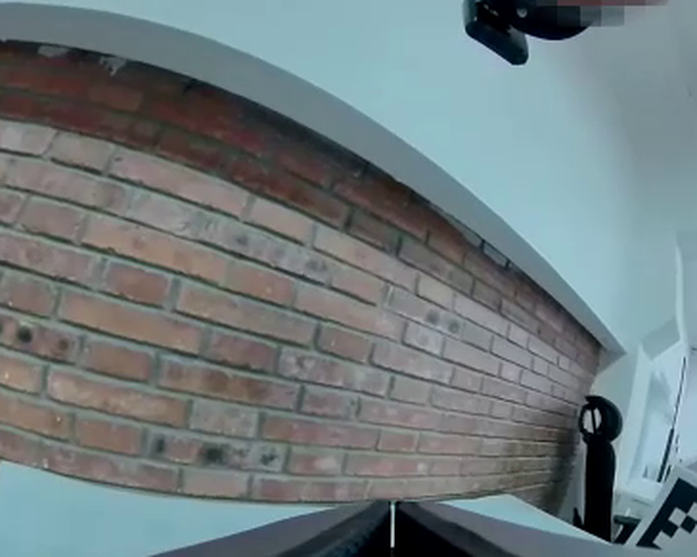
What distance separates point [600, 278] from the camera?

0.792 m

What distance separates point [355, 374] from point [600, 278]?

0.913 m

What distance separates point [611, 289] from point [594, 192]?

0.369 m

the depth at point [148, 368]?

0.384 m

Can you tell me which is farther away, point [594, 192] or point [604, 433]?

Point [594, 192]

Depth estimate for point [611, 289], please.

0.842 m

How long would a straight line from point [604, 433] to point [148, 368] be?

1.225 m

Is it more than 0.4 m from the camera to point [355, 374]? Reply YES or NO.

YES

